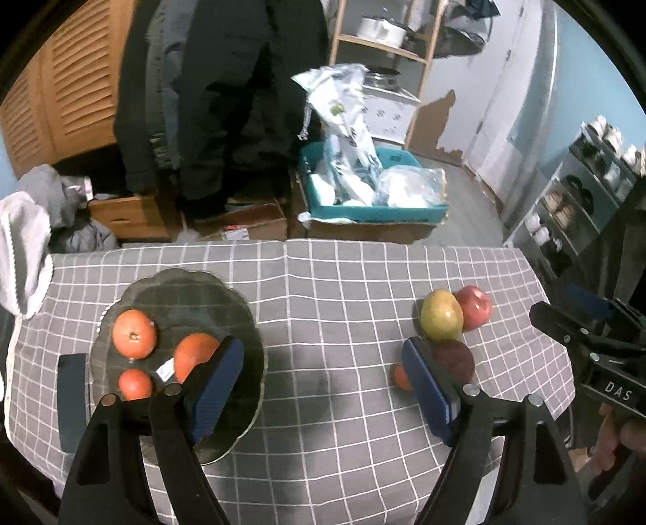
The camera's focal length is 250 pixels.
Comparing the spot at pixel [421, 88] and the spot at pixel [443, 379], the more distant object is the spot at pixel [421, 88].
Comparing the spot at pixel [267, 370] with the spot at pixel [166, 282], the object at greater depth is the spot at pixel [166, 282].
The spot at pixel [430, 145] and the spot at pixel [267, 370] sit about one hundred eighty-four centimetres from each other.
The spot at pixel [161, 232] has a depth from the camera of seventy-three centimetres.
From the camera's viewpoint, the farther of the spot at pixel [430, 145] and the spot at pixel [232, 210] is the spot at pixel [430, 145].
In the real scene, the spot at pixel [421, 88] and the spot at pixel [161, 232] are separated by ninety-eight centimetres, point to point.
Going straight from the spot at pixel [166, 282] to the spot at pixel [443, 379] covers thirty-five centimetres.
